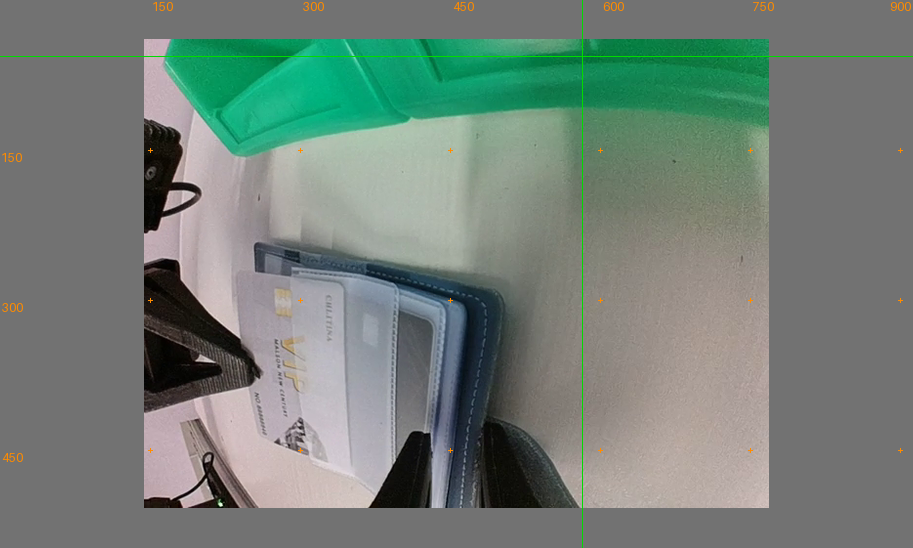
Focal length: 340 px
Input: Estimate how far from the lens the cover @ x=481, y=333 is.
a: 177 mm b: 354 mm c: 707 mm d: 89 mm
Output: d
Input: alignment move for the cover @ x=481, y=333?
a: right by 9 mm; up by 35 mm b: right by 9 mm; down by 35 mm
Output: a
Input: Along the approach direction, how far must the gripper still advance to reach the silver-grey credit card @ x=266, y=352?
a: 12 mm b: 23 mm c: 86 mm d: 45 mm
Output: d
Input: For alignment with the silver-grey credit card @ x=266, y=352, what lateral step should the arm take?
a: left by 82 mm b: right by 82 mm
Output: a
